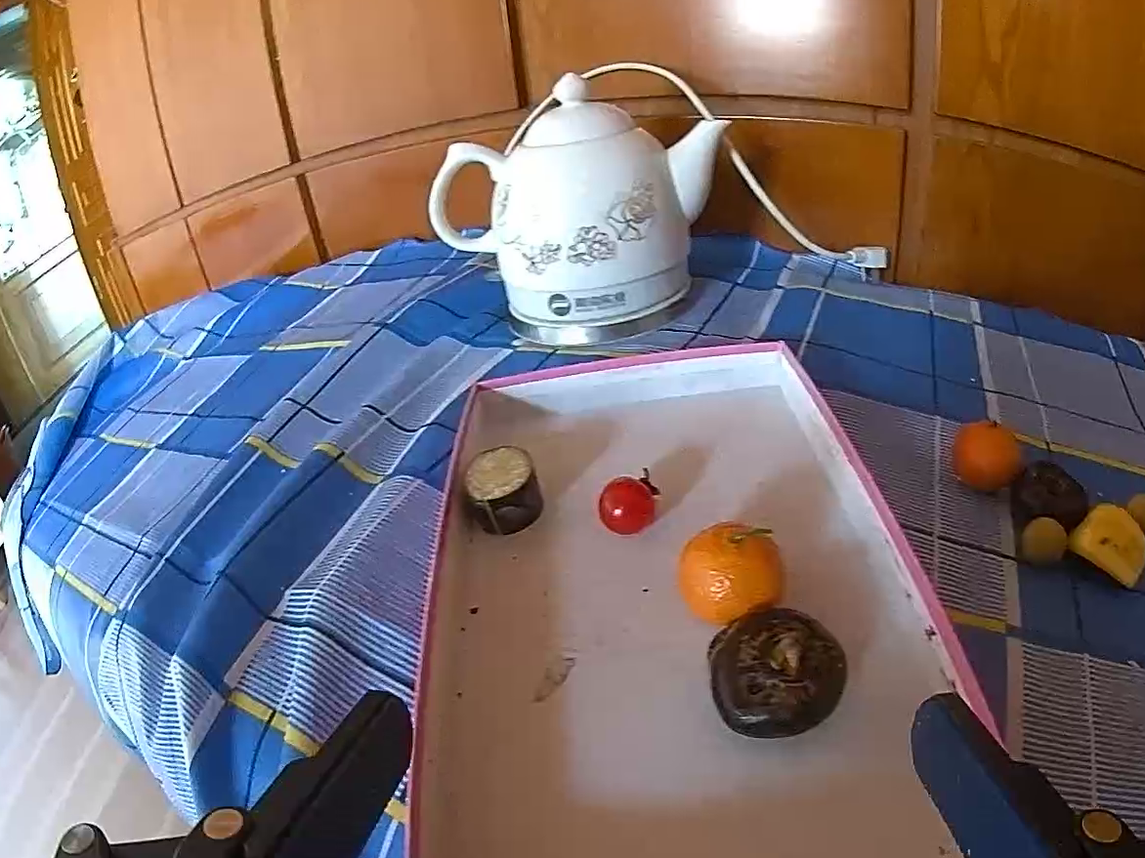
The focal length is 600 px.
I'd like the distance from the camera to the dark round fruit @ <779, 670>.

19.5 cm

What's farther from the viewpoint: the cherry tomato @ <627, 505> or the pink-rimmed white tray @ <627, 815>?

the cherry tomato

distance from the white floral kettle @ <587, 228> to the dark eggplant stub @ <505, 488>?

21.0 cm

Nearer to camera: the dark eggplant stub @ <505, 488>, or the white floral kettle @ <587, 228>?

the dark eggplant stub

